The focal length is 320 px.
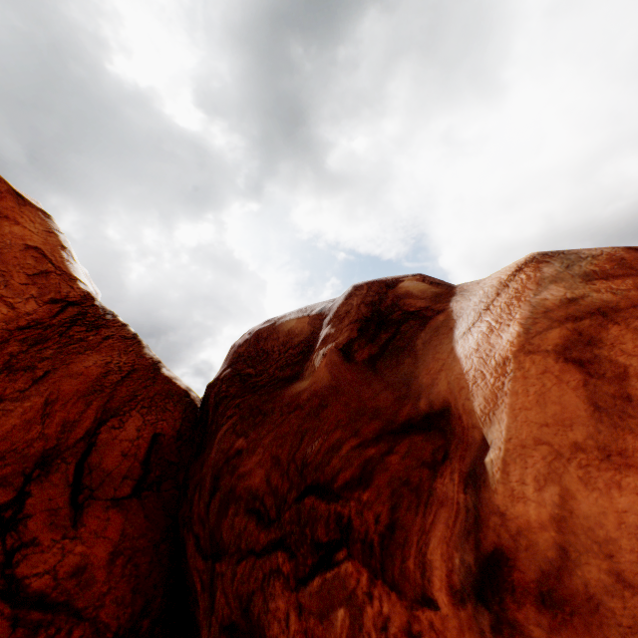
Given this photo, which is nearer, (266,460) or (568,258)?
(568,258)

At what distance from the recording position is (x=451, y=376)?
5.41 meters

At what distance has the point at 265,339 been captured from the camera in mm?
12609

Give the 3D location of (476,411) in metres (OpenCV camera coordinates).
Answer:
(2.17, 1.28, 4.41)

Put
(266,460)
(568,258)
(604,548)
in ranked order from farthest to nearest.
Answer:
(266,460)
(568,258)
(604,548)

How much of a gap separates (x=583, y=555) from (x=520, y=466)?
836mm

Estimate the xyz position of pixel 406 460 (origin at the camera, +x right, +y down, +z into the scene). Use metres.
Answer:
(1.44, 2.33, 5.26)

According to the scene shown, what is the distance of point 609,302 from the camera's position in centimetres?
377

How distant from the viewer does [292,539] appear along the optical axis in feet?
17.9

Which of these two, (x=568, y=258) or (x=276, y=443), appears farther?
(x=276, y=443)

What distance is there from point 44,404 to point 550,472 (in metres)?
11.5

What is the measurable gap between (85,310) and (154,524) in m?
7.36

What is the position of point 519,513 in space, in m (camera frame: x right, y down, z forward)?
(2.09, 2.02, 3.31)

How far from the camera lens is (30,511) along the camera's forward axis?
753 cm

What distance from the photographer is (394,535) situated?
4.40 m

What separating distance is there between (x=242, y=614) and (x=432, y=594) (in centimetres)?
410

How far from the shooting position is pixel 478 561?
342 cm

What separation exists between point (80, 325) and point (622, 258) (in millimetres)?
13632

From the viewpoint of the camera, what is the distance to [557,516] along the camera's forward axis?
10.1 feet

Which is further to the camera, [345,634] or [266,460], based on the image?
[266,460]

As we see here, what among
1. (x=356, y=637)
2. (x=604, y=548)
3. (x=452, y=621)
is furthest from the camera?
(x=356, y=637)

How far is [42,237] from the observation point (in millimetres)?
10789

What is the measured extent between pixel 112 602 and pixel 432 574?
27.9 feet
